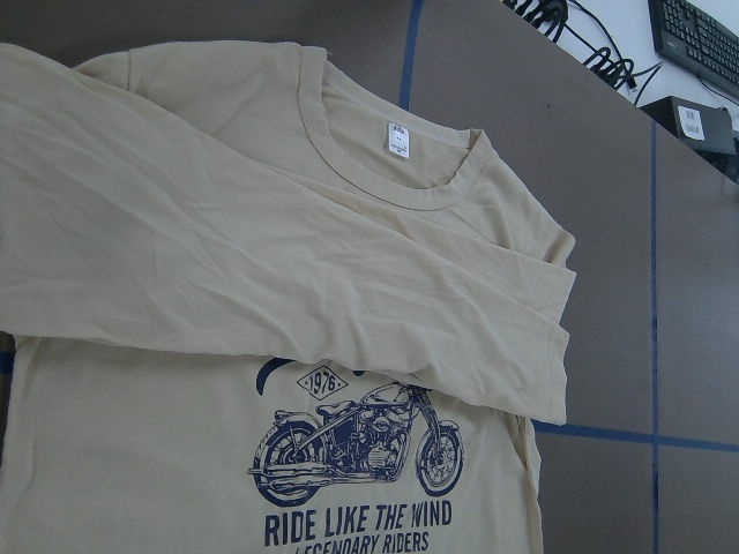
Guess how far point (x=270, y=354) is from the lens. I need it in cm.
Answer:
32.8
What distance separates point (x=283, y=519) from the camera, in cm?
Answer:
32.3
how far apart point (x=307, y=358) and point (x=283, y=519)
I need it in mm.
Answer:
97
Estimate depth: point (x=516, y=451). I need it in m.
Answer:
0.453
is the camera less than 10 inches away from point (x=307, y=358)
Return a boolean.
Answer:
false
